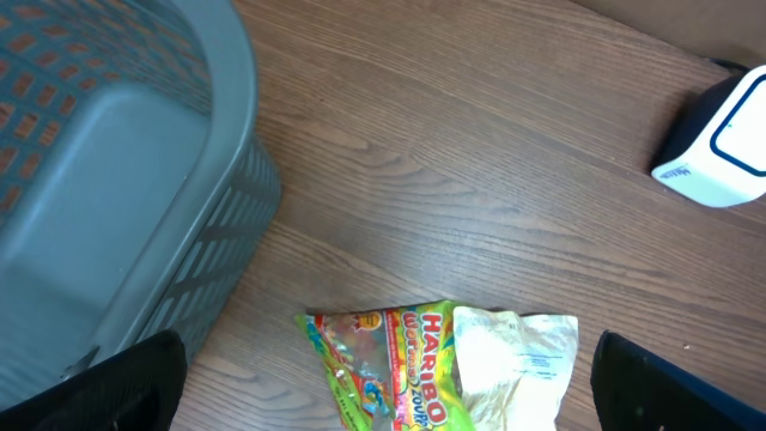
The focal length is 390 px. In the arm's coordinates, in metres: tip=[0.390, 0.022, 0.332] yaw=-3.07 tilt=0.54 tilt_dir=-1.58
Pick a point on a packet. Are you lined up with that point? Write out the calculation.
Packet: pixel (384, 348)
Where the gripper would land: (370, 271)
Error right in the picture ≈ 0.015 m
Error up in the picture ≈ -0.074 m
Picture right, in the arm's axes = (cos(yaw), sin(yaw)) = (cos(-3.07), sin(-3.07)) = (-0.997, -0.072)
Picture up, in the arm's axes = (-sin(yaw), cos(yaw)) = (0.072, -0.997)
Move = error right × picture right + error up × picture up = 0.015 × (-0.997, -0.072) + (-0.074) × (0.072, -0.997) = (-0.020, 0.073) m
Goal = tip + move = (0.390, 0.022) + (-0.020, 0.073) = (0.370, 0.095) m
Distance to move = √((-0.020)² + 0.073²) = 0.076 m
Lined up (within 0.02 m)? 0.076 ≥ 0.02, so no
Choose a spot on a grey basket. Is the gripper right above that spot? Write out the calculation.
Grey basket: pixel (139, 181)
Where the gripper would land: (370, 271)
Error right in the picture ≈ -0.260 m
Error up in the picture ≈ 0.098 m
Picture right, in the arm's axes = (cos(yaw), sin(yaw)) = (cos(-3.07), sin(-3.07)) = (-0.997, -0.072)
Picture up, in the arm's axes = (-sin(yaw), cos(yaw)) = (0.072, -0.997)
Move = error right × picture right + error up × picture up = -0.260 × (-0.997, -0.072) + 0.098 × (0.072, -0.997) = (0.266, -0.079) m
Goal = tip + move = (0.390, 0.022) + (0.266, -0.079) = (0.656, -0.057) m
Distance to move = √(0.266² + (-0.079)²) = 0.277 m
Lined up (within 0.02 m)? 0.277 ≥ 0.02, so no
